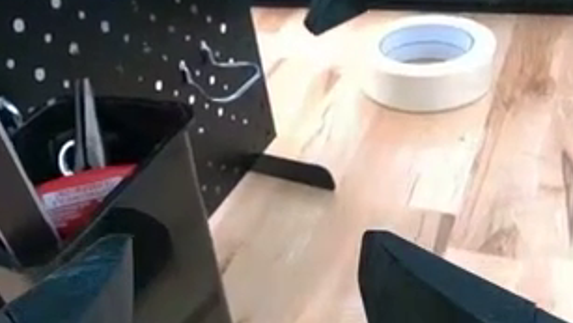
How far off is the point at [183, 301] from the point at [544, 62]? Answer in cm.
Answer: 45.4 centimeters
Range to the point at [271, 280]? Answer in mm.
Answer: 406 millimeters
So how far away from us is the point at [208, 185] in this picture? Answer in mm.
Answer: 427 millimeters
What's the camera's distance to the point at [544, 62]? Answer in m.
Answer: 0.585 meters
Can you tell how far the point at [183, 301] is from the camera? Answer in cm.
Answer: 25.4 centimeters
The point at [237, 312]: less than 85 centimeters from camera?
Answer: Yes
